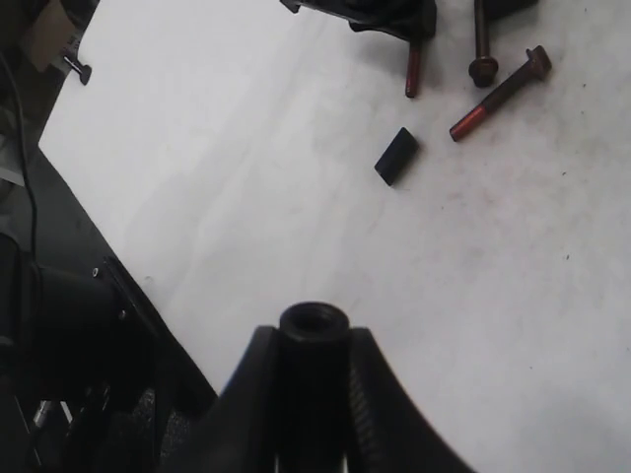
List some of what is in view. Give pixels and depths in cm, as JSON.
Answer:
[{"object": "black cylindrical sleeve", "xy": [314, 323], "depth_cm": 11.3}]

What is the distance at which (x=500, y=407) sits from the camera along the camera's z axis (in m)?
0.282

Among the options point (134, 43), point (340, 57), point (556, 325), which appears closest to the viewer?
point (556, 325)

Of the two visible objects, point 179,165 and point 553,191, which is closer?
point 553,191

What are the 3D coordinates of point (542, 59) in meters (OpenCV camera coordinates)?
(0.130, -0.092, 0.293)

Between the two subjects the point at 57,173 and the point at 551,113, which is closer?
the point at 551,113

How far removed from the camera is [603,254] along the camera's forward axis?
0.268 m

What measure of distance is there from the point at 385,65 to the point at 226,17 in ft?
0.642

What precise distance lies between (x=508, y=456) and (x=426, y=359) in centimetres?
6.7

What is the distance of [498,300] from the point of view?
0.295 metres

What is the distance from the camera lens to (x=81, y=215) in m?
0.547

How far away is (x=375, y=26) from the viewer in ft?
1.053

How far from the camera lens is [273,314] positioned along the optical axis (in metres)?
0.389

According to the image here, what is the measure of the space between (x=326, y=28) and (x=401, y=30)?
0.310 feet

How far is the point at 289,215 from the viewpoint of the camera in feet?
1.295

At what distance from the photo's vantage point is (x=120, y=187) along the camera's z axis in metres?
0.523

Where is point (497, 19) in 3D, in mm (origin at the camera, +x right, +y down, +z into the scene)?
(114, -128, 324)

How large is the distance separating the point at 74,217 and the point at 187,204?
17.4cm
